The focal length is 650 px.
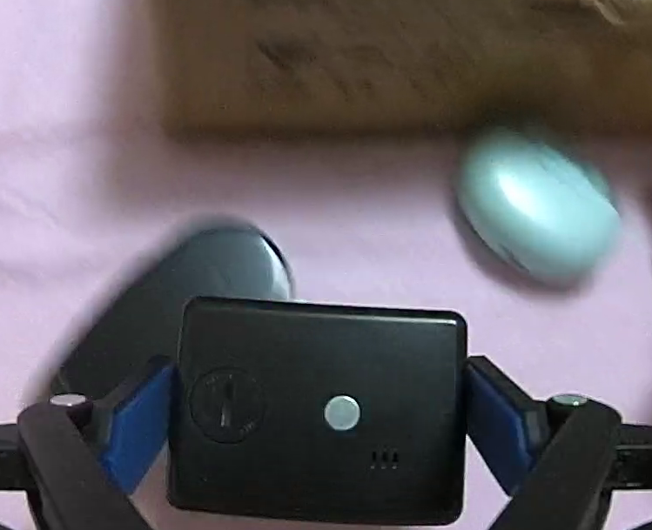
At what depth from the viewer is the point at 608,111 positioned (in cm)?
22.0

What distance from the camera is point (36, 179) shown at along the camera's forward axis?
7.67 inches

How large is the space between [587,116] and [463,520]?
0.148 metres

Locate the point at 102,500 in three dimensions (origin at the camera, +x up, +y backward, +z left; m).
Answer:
(-0.030, -0.074, 0.028)

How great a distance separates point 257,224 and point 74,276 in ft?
0.194

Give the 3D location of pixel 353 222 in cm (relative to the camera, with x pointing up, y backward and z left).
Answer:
(1.4, -20.9, -0.9)

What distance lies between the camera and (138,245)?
193 millimetres

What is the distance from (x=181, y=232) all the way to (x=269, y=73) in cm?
5.6

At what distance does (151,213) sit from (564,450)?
14.9 centimetres

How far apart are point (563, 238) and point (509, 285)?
0.081ft

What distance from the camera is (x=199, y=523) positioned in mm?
161

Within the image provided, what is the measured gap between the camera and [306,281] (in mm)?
198

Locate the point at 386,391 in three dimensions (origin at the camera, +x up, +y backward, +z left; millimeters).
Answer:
(-27, -136, -13)

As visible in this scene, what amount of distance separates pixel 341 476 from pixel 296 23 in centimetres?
11.3

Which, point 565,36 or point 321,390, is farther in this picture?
point 565,36

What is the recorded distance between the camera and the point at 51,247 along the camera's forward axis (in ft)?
0.615

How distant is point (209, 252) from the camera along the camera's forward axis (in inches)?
7.25

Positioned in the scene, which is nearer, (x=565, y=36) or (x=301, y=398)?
(x=301, y=398)

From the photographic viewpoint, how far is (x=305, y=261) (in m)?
0.201

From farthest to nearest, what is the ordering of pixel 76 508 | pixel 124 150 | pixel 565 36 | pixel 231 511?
pixel 124 150
pixel 565 36
pixel 231 511
pixel 76 508

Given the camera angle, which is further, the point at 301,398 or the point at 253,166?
the point at 253,166

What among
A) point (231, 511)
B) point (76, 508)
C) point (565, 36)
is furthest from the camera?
point (565, 36)

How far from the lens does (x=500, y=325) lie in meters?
0.204
